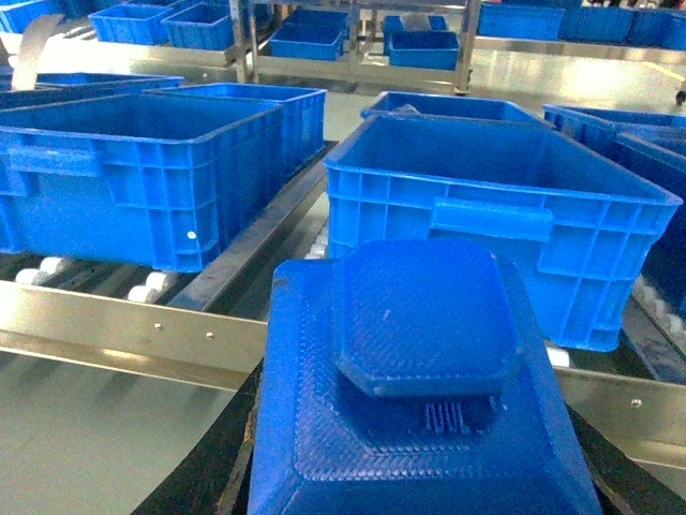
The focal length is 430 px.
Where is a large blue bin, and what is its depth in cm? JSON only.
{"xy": [558, 209], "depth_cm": 37.5}
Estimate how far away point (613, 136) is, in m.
0.74
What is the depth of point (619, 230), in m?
0.37
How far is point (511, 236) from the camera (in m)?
0.38
